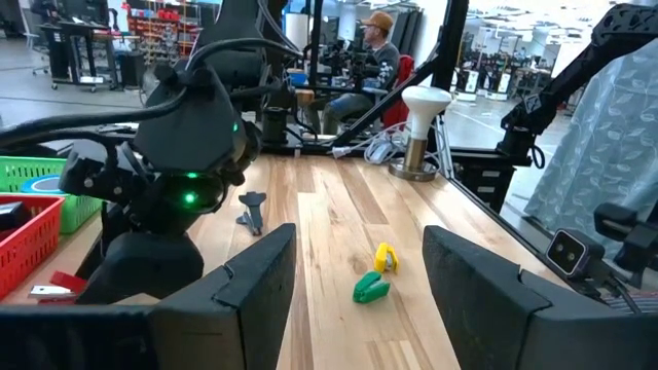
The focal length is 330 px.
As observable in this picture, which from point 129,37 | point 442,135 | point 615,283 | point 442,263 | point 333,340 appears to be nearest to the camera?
point 442,263

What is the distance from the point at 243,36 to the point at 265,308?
1.012 feet

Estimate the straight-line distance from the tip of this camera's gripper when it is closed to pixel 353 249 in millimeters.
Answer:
316

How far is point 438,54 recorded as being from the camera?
753 millimetres

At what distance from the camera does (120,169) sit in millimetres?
248

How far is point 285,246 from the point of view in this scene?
89mm

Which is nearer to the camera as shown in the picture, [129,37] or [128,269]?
[128,269]

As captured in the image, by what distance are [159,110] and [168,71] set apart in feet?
0.096

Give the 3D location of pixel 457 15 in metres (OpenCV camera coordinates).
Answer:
(0.266, -0.369, 0.703)

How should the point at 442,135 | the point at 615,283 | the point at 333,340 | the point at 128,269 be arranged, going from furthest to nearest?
the point at 442,135 → the point at 615,283 → the point at 333,340 → the point at 128,269

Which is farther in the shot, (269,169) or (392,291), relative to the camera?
(269,169)

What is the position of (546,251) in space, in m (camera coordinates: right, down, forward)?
(0.295, 0.085, 0.454)

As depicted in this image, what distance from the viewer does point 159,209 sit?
0.265 metres

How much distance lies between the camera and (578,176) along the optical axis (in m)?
2.758

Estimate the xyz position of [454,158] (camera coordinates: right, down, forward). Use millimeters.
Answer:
(334, -83, 901)

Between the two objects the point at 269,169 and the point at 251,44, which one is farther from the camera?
the point at 269,169

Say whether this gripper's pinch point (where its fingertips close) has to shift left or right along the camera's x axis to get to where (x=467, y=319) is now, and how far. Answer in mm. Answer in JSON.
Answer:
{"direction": "right", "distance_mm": 22}

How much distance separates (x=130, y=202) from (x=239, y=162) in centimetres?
9.0

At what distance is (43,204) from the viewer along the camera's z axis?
35.6 cm

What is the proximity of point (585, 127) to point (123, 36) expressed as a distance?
15.099 feet

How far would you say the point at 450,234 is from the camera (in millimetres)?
95

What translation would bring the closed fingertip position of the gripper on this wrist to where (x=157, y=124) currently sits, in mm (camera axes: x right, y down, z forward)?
(-124, -61, 108)

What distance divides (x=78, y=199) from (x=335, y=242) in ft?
1.022

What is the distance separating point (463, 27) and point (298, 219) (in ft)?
1.856

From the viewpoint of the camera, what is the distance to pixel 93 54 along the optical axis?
3831 mm

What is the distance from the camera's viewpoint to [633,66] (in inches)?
87.23

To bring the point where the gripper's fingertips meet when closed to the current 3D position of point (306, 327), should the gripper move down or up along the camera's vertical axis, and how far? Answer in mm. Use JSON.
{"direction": "down", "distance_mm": 106}
